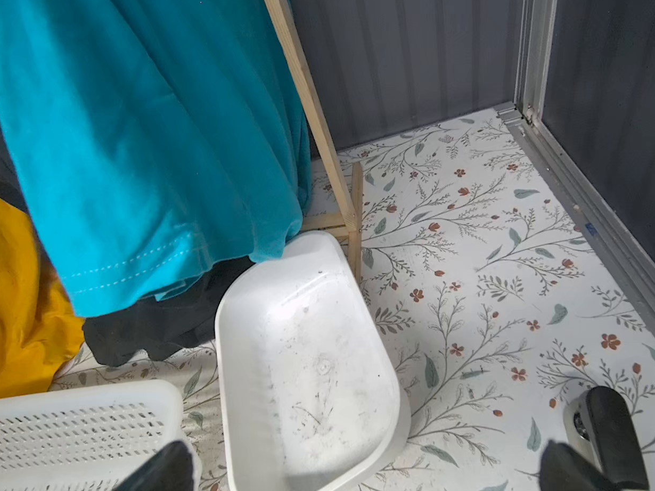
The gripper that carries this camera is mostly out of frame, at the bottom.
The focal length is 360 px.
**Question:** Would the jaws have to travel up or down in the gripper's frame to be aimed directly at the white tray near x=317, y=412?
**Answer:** down

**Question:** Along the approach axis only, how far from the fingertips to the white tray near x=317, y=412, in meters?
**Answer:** 0.199 m

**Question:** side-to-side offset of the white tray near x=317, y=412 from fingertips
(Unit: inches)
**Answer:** 2.3 in to the left

